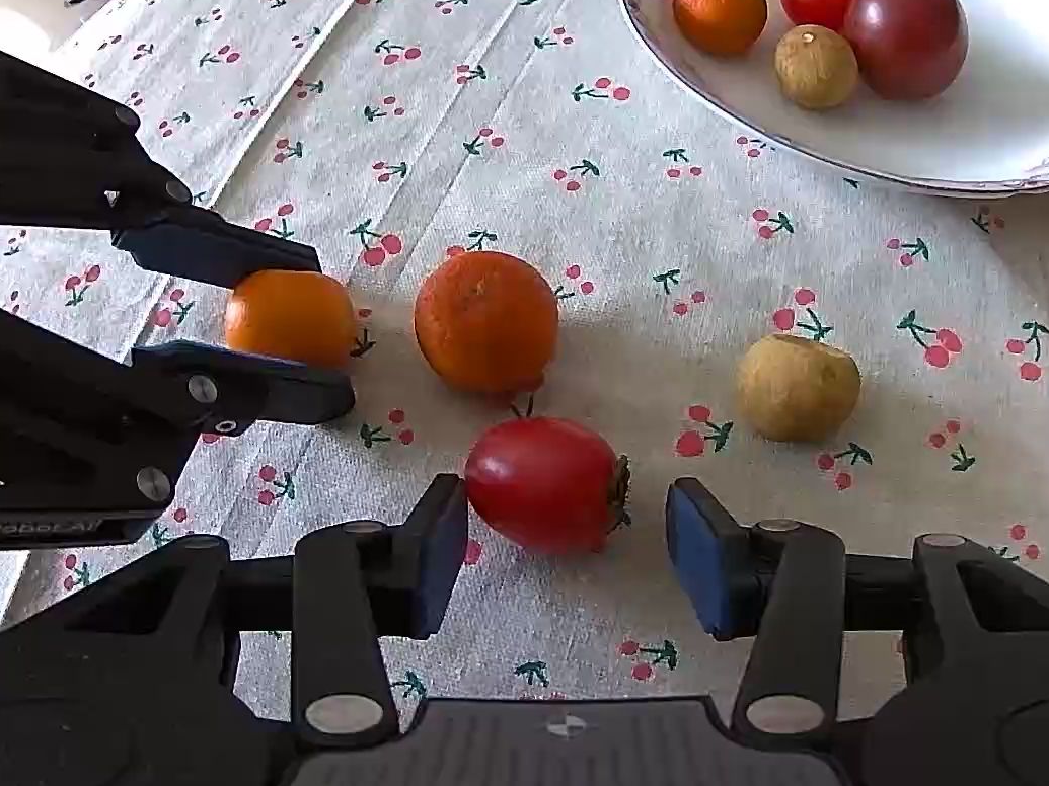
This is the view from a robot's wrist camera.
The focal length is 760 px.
If a scanner moves across this frame left to right, which of the larger dark red fruit seen at (907, 25) or the small red tomato seen at (546, 482) gets scanned earlier?
a. the small red tomato b. the larger dark red fruit
a
With pixel columns counted from the left edge, is the centre column minus the small yellow-brown fruit seen at (795, 386)'s column negative or positive?
a. positive b. negative
b
From the camera's view, is it untrue that the small red tomato seen at (546, 482) is not to the right of the small yellow-brown fruit seen at (795, 386)?
a. no b. yes
a
If this image loads line by line from the bottom up, which of the larger dark red fruit seen at (907, 25) or the small yellow-brown fruit seen at (795, 386) appears on screen first?
a. the larger dark red fruit b. the small yellow-brown fruit
b
